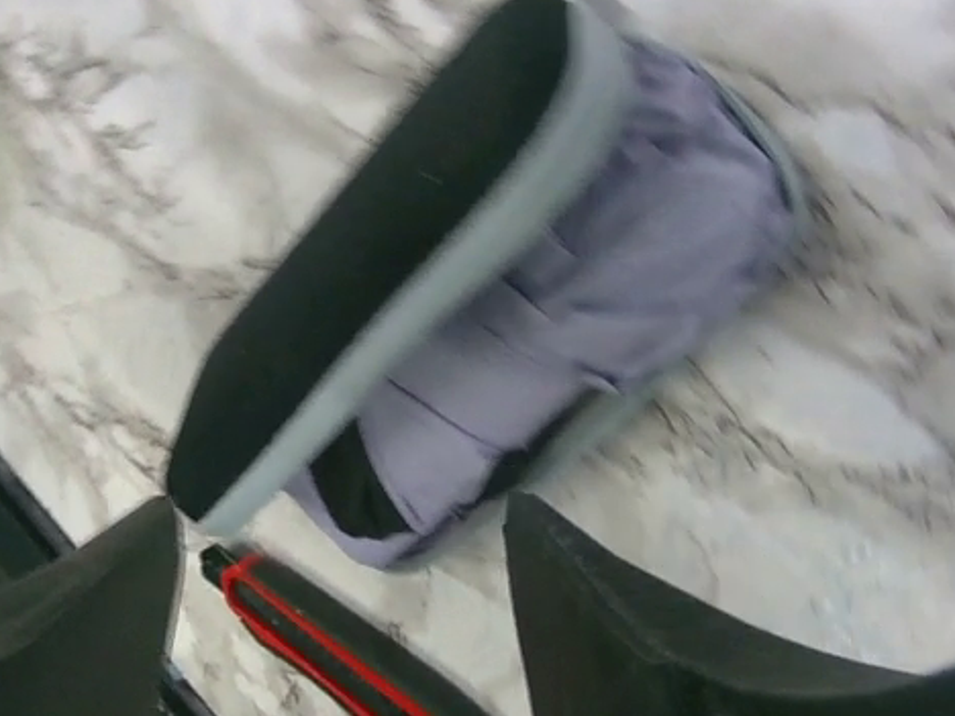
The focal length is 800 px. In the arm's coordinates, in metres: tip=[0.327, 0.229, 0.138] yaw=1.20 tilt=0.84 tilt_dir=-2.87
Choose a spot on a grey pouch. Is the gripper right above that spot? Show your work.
Grey pouch: pixel (503, 339)
Spot straight below the gripper: (510, 424)
Offset right in the picture ≈ 0.001 m
Offset up in the picture ≈ 0.024 m
Picture right, in the arm's axes = (cos(yaw), sin(yaw)) = (cos(1.20), sin(1.20)) = (0.362, 0.932)
Picture up, in the arm's axes = (-sin(yaw), cos(yaw)) = (-0.932, 0.362)
Move = offset right · picture right + offset up · picture up = 0.001 · (0.362, 0.932) + 0.024 · (-0.932, 0.362) = (-0.022, 0.010) m
Goal = tip + move = (0.327, 0.229) + (-0.022, 0.010) = (0.305, 0.239) m
Length of the move = √((-0.022)² + 0.010²) = 0.024 m
Lined up (within 0.02 m)? 0.024 ≥ 0.02, so no
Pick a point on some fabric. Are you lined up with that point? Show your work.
Fabric: pixel (680, 229)
Spot straight below the gripper: (510, 424)
Offset right in the picture ≈ 0.041 m
Offset up in the picture ≈ 0.050 m
Picture right, in the arm's axes = (cos(yaw), sin(yaw)) = (cos(1.20), sin(1.20)) = (0.362, 0.932)
Picture up, in the arm's axes = (-sin(yaw), cos(yaw)) = (-0.932, 0.362)
Move = offset right · picture right + offset up · picture up = 0.041 · (0.362, 0.932) + 0.050 · (-0.932, 0.362) = (-0.032, 0.056) m
Goal = tip + move = (0.327, 0.229) + (-0.032, 0.056) = (0.295, 0.285) m
Length of the move = √((-0.032)² + 0.056²) = 0.064 m
Lined up (within 0.02 m)? 0.064 ≥ 0.02, so no
